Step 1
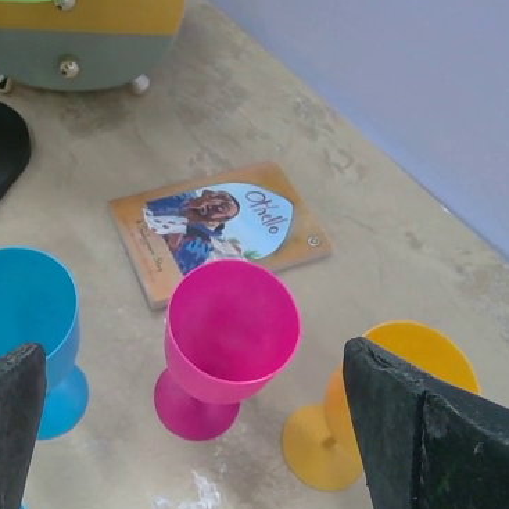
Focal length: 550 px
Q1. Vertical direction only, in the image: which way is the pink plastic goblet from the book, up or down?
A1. down

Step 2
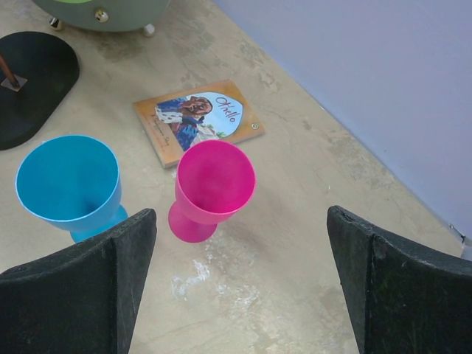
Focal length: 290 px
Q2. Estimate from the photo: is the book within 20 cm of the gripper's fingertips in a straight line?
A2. no

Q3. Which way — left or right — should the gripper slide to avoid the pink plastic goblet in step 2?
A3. right

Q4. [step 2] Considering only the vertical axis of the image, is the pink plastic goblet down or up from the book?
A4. down

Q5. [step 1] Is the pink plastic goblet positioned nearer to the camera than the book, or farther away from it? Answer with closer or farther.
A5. closer

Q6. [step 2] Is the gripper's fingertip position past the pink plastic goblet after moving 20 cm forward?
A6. yes

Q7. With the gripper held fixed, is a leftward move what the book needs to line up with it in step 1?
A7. yes

